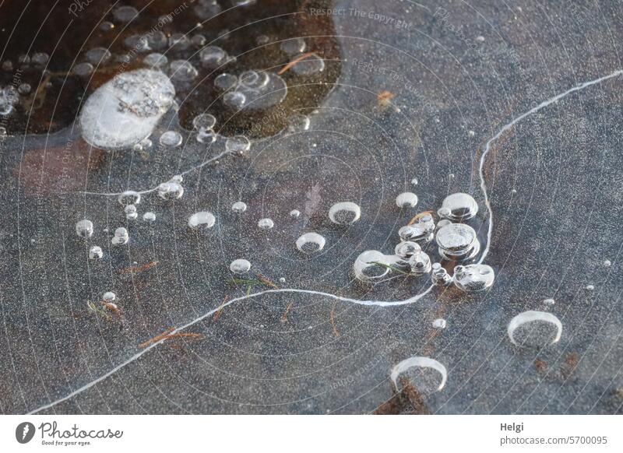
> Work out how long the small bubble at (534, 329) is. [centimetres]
2.8
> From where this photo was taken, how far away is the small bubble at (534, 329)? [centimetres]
60.3
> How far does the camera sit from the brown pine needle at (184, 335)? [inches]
24.3
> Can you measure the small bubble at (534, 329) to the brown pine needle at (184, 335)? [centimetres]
18.2
